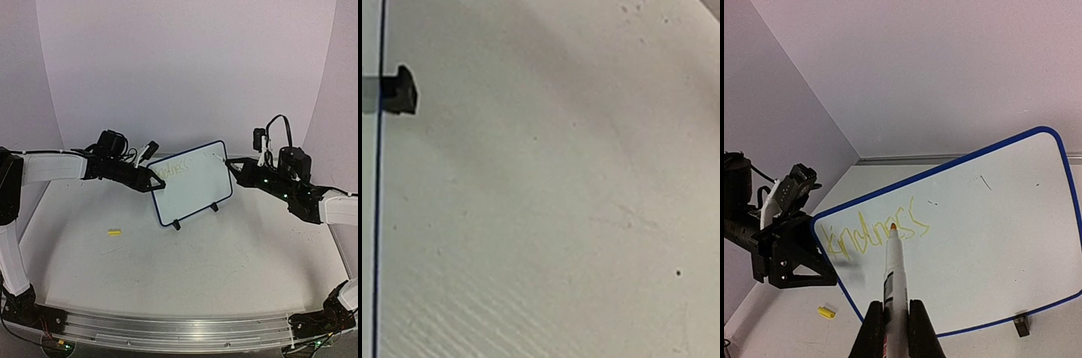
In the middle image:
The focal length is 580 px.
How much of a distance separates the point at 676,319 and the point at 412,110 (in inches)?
8.98

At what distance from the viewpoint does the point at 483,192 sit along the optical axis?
323 millimetres

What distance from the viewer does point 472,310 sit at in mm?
291

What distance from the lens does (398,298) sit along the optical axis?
0.874 feet

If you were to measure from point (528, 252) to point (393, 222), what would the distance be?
0.275ft

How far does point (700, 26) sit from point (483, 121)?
355mm

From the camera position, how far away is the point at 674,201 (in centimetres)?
44.0

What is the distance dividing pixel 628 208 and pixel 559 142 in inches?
2.65

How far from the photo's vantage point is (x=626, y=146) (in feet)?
1.400

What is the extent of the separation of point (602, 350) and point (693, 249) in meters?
0.133

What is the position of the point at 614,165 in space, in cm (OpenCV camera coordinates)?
(5.2, -0.9, 40.9)

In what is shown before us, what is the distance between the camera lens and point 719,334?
417 millimetres

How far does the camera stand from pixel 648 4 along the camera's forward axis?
1.796ft

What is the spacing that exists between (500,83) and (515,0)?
83mm

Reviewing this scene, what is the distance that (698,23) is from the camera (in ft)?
1.980

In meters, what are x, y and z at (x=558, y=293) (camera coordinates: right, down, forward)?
(0.011, 0.065, 0.331)

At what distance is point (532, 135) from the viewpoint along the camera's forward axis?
1.204 feet

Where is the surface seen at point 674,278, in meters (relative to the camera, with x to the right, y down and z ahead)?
(0.096, 0.070, 0.406)
